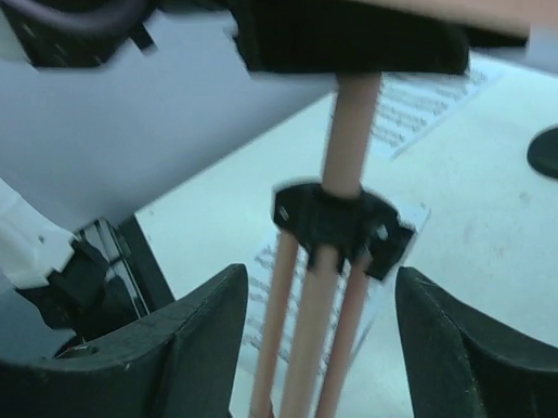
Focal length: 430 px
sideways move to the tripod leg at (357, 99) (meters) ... 0.014 to the right
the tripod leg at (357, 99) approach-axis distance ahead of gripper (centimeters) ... 6.1
